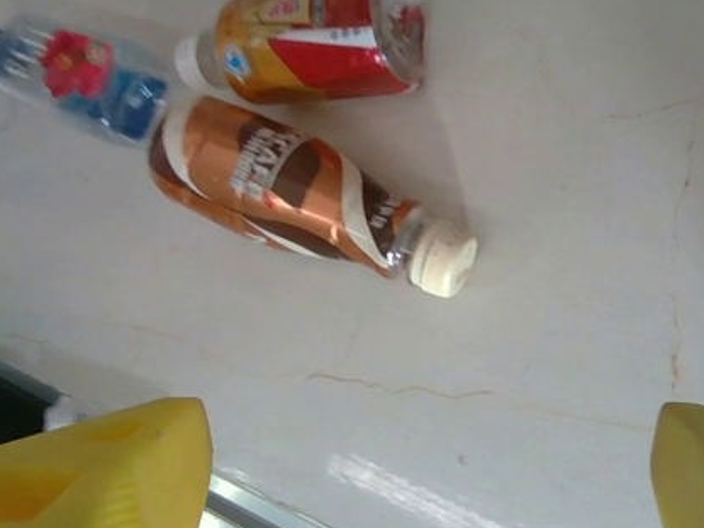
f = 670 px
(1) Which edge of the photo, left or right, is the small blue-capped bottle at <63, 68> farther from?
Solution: right
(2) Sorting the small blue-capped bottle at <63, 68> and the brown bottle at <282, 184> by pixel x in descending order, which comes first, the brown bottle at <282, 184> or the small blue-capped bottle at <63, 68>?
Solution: the brown bottle
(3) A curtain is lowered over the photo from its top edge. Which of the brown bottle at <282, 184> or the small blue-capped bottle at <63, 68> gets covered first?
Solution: the small blue-capped bottle
